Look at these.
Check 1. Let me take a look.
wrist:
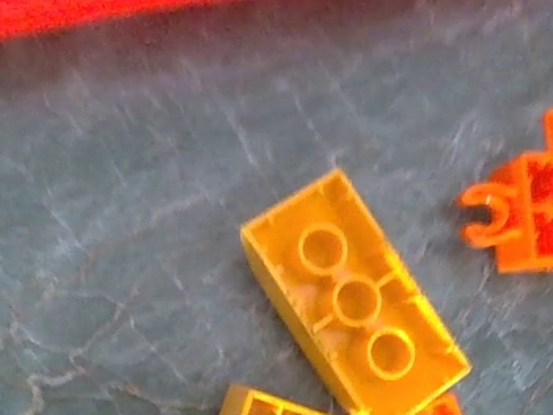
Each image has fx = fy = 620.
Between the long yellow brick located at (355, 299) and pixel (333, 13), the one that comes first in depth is the long yellow brick located at (355, 299).
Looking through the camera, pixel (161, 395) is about 6.5 inches away.
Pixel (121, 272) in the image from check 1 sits 6.7 inches from the camera.
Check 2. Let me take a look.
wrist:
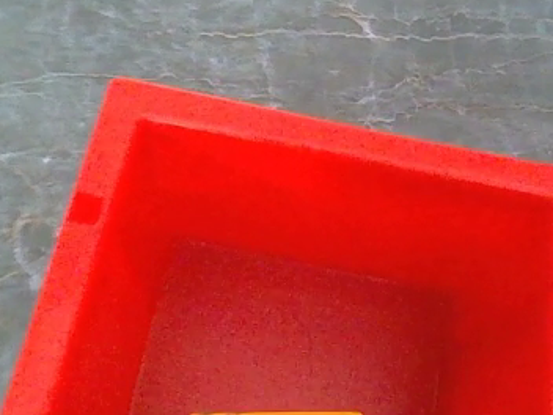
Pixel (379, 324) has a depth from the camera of 8.2 inches.
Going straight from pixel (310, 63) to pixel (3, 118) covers 4.7 inches.
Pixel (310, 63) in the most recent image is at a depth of 9.9 inches.
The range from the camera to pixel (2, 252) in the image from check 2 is 8.4 inches.
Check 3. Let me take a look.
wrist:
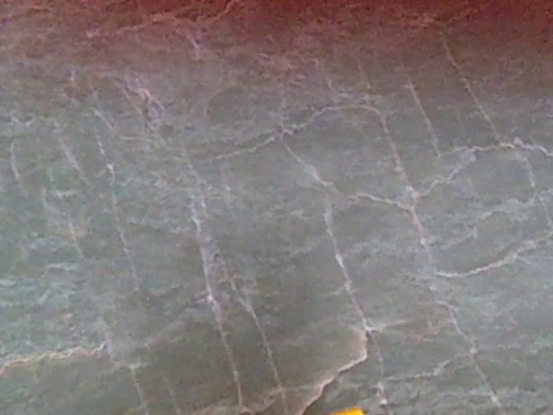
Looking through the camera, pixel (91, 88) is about 4.0 inches away.
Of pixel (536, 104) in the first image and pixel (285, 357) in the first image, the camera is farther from pixel (536, 104) in the first image.
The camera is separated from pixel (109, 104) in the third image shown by 4.0 inches.
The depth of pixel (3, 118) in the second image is 9.2 inches.
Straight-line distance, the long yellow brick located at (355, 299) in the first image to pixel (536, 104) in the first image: 3.9 inches.
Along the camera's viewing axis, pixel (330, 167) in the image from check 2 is 6.1 inches out.
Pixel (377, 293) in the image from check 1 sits 6.3 inches from the camera.
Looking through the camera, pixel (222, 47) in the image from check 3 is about 4.1 inches away.
